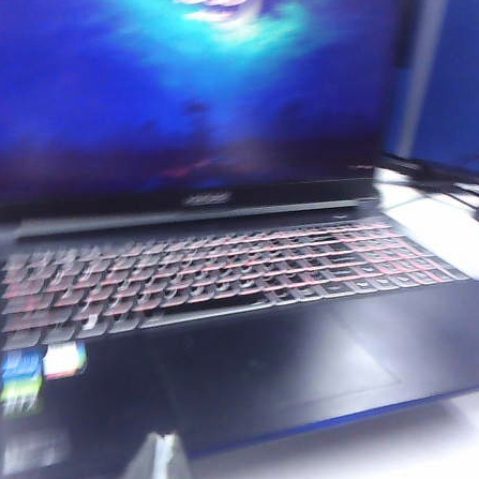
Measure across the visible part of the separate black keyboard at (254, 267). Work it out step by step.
Physical span ≈ 32.9 cm
Edges: (4, 302), (418, 245)
Apparent span = sqrt((418 - 4)^2 + (302 - 245)^2) = 418 px
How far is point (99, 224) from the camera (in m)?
0.397
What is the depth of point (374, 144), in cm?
46.6
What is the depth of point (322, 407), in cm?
24.1
